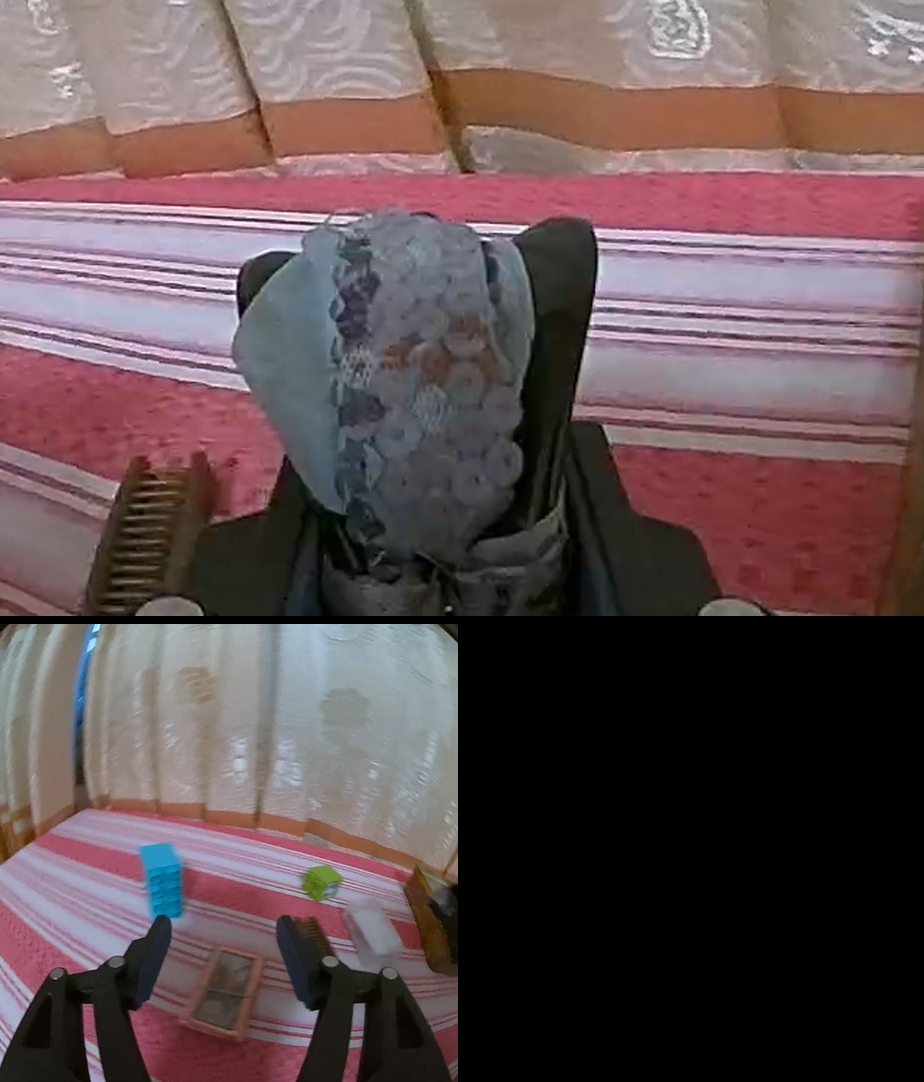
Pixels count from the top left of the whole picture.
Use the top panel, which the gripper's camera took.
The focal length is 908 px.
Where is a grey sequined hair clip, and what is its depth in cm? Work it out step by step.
Pixel: (417, 438)
Edge pixels: (303, 487), (557, 458)
Size in the image = sqrt((557 - 303)**2 + (487 - 458)**2) = 256 px
Real size ~ 2.7 cm
Depth = focal length * real size / size in the image = 908 * 2.7 / 256 = 9.6 cm
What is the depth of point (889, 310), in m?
0.278
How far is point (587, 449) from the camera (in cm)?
10.8
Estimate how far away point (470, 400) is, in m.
0.089
